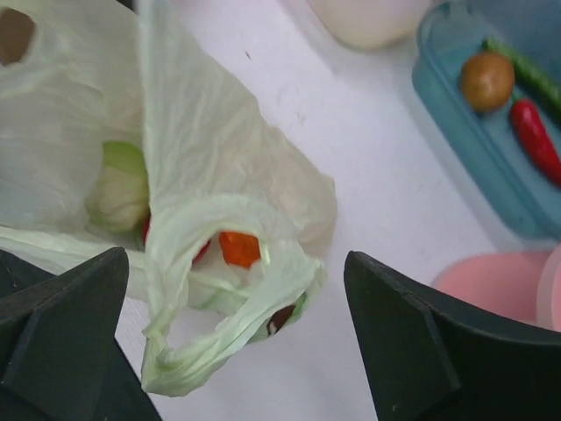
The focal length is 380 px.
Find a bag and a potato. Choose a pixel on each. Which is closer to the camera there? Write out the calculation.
Bag: pixel (11, 129), depth ≈ 25.7 cm
Potato: pixel (486, 79), depth ≈ 51.1 cm
Compare the depths: 25.7 < 51.1
Closer to the camera: bag
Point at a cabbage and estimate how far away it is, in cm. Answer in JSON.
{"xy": [117, 206], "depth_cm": 38.9}
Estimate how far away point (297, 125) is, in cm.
52.6
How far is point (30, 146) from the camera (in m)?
0.270
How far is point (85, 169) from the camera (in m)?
0.314
